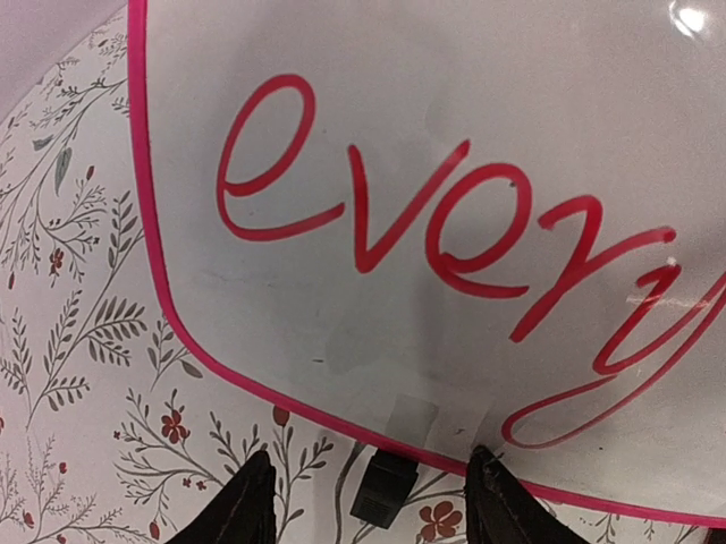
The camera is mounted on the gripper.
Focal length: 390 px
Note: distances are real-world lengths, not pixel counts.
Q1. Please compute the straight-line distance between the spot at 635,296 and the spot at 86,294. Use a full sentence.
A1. A straight line from the spot at 635,296 to the spot at 86,294 would be 206 millimeters long.

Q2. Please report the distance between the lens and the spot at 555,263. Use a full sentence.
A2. The spot at 555,263 appears at a camera distance of 66 millimeters.

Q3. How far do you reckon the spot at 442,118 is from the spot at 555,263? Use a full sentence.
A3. Measured point to point, the spot at 442,118 and the spot at 555,263 are 33 millimeters apart.

